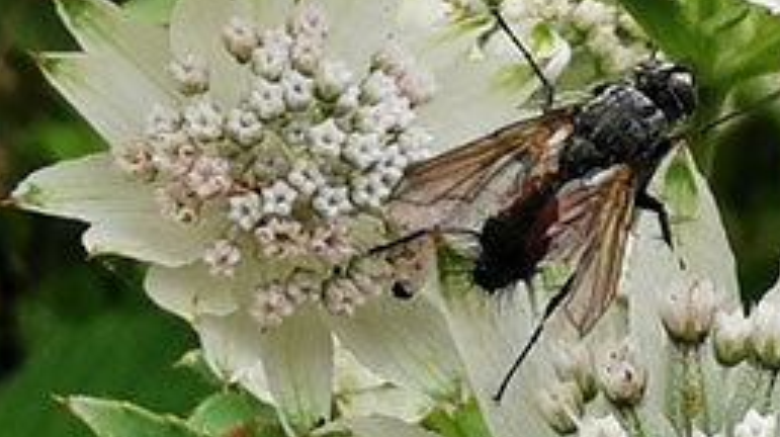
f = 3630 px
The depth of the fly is 121 millimeters.
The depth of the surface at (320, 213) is 127 millimeters.
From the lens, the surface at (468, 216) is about 125 millimeters away.
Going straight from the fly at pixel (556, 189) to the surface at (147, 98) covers 19 millimeters.
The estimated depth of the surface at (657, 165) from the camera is 123 millimeters.
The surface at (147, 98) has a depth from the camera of 131 millimeters.
